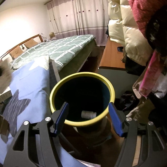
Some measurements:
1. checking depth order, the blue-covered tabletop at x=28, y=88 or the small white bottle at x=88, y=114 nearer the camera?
blue-covered tabletop
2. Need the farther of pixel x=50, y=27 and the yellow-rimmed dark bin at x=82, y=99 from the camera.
pixel x=50, y=27
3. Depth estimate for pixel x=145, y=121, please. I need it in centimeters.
27.2
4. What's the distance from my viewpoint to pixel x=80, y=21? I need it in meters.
2.184
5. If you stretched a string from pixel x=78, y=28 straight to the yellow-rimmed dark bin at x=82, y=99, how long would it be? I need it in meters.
2.926
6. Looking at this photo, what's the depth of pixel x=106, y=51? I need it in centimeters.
80.0
